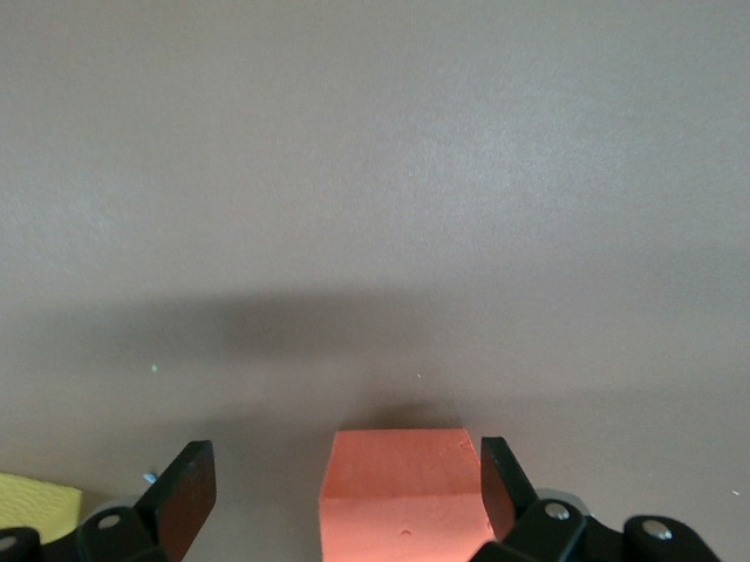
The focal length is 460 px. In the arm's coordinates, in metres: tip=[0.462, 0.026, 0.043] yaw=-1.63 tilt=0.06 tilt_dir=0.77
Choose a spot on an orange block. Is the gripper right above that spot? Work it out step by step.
Orange block: at (401, 494)
Going straight down, the gripper lands at: (358, 402)
Offset right in the picture ~ 0.019 m
Offset up in the picture ~ -0.018 m
Picture right, in the arm's axes = (cos(yaw), sin(yaw)) = (cos(-1.63), sin(-1.63)) = (-0.059, -0.998)
Picture up, in the arm's axes = (-sin(yaw), cos(yaw)) = (0.998, -0.059)
Move = offset right * picture right + offset up * picture up = 0.019 * (-0.059, -0.998) + (-0.018) * (0.998, -0.059) = (-0.019, -0.018) m
New position = tip + move = (0.462, 0.026) + (-0.019, -0.018) = (0.443, 0.008) m
Length of the move = sqrt((-0.019)**2 + (-0.018)**2) = 0.026 m
Lined up (within 0.02 m)? 0.026 >= 0.02, so no
